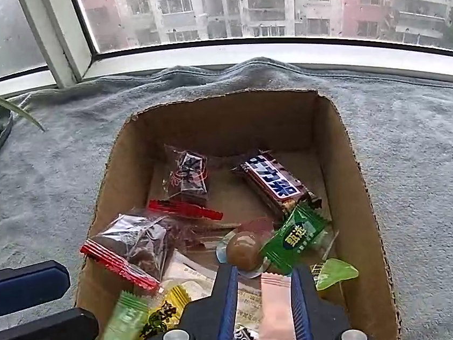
<question>To be centred horizontally in the shot, must the box near (x=301, y=127) move to the right or to the left?</question>
<answer>left</answer>
<question>Would the robot find the round brown sweet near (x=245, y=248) too wide for its fingers, which open to 40 mm? Answer yes or no.</question>
<answer>No.</answer>
<question>On the screen, which way vertically is the box near (x=301, y=127) from the round brown sweet? Up or down?</question>
<answer>up</answer>
